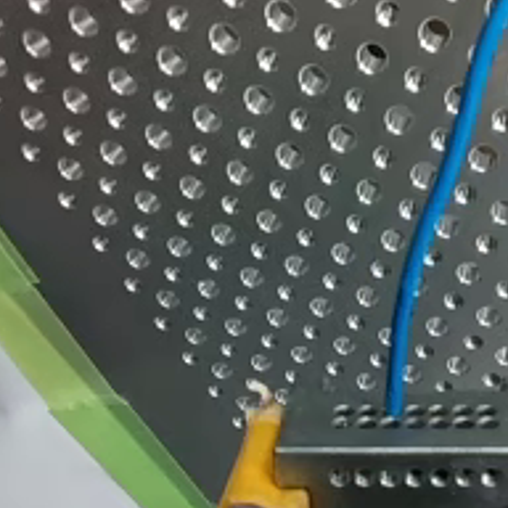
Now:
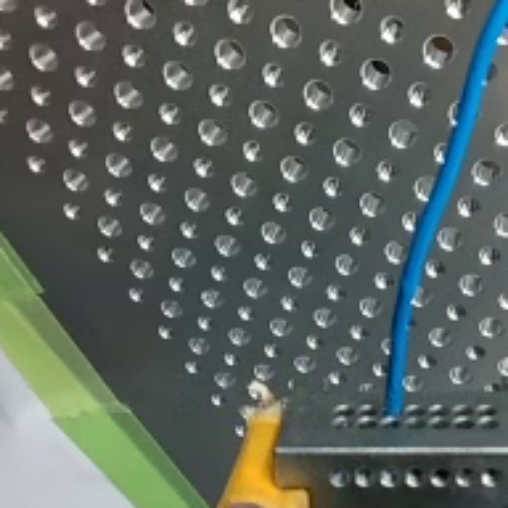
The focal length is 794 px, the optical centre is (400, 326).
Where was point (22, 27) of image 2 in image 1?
[15, 13]
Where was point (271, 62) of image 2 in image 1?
[265, 46]
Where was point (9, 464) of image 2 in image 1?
[6, 457]
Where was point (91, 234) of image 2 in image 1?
[86, 223]
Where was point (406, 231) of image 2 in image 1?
[402, 218]
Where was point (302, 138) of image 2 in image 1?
[298, 125]
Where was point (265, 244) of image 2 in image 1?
[262, 233]
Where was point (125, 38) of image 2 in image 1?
[119, 23]
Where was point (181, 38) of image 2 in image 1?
[175, 23]
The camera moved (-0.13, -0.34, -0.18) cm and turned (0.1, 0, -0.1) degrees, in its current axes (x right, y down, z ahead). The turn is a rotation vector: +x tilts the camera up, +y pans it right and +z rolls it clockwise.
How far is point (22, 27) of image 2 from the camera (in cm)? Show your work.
Same point in image 1: (15, 13)
Lens distortion: small
Without the rotation = (15, 13) rotated by (-0.1, 0, 0.1) degrees = (16, 14)
Shift in y = 14 - 27 = -13 px
Pixels from centre = 14 - 326 = -312 px
Depth = (focal length * move down - pixels from centre * move ahead) / shift = (794 * (-0.34) - (-312) * (-0.18)) / (-13) = (-269.96 - 56.16) / (-13) = -326.12 / (-13) = 25.1 cm
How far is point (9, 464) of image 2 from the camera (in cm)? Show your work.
Same point in image 1: (6, 457)
Lens distortion: small
Without the rotation = (6, 457) rotated by (-0.1, 0, 0.1) degrees = (6, 458)
Shift in y = 458 - 464 = -6 px, too small to triangulate
Estimated depth: about 42.4 cm
